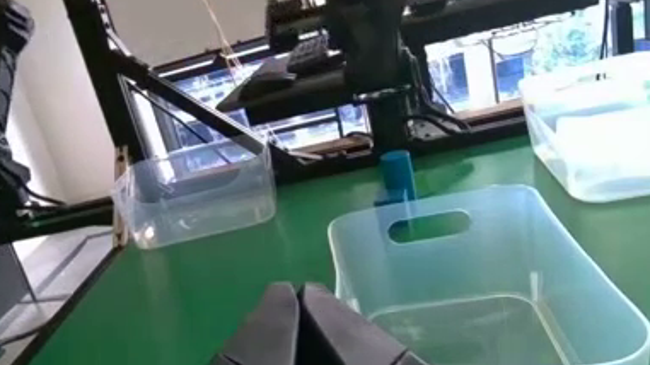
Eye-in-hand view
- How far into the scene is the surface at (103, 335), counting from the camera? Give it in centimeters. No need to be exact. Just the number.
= 48
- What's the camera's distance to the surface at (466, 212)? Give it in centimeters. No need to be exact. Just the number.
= 41
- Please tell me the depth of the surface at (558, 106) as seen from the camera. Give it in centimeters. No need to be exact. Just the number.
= 66
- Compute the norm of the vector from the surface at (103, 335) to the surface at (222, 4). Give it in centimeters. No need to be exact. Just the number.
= 287
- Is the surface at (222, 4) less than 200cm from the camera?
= nope
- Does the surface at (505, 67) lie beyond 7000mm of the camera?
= nope
